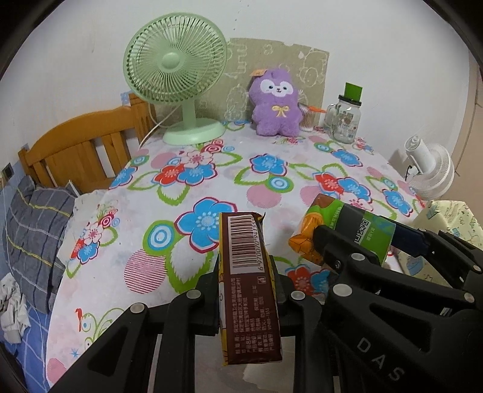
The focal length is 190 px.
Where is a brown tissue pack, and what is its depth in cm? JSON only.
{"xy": [248, 287], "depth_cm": 7.1}
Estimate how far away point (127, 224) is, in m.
0.24
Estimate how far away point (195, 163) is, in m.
0.35
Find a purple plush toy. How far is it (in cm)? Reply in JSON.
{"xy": [276, 102], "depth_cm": 41.6}
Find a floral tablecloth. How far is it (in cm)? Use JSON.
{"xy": [272, 169], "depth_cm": 34.0}
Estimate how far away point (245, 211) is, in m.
0.26
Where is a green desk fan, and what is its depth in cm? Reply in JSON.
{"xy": [178, 75], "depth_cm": 27.1}
